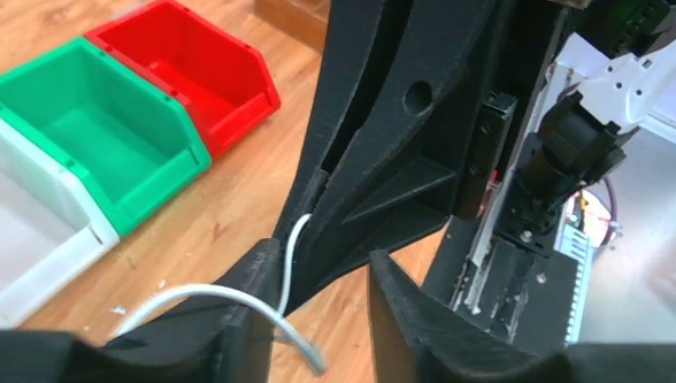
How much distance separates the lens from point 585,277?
22.42 inches

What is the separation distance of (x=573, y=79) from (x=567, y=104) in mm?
330

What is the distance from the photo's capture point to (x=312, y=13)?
67.2 centimetres

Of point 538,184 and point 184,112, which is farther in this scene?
point 538,184

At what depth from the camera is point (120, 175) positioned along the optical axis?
49.9cm

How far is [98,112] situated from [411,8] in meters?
0.480

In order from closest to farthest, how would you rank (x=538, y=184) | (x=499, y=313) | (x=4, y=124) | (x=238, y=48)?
1. (x=4, y=124)
2. (x=499, y=313)
3. (x=238, y=48)
4. (x=538, y=184)

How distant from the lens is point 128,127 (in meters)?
0.531

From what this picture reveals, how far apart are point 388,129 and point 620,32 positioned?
0.538ft

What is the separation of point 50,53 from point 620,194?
701mm

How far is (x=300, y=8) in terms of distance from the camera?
672mm

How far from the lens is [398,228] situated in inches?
7.19

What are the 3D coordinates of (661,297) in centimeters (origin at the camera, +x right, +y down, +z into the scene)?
(37.5, 12.3, 58.1)

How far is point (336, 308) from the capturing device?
474 millimetres

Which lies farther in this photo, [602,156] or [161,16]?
[161,16]

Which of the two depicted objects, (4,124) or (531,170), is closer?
(4,124)

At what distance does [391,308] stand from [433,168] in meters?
0.081

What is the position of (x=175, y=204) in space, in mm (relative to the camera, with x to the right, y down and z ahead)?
(-165, 13, 498)

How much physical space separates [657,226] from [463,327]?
2.265 ft

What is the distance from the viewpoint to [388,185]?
167 mm

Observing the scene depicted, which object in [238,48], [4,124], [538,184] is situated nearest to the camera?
[4,124]

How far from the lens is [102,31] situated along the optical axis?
50.8 cm

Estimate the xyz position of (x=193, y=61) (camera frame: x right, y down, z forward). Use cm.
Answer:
(-17.3, -15.6, 58.9)
